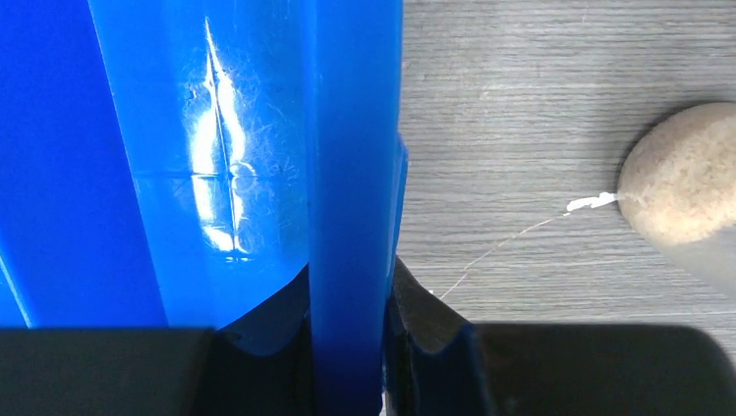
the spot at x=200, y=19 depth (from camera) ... 14.4 cm
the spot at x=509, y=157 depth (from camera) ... 18.0 cm
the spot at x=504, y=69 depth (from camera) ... 16.2 cm
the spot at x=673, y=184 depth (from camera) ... 15.5 cm
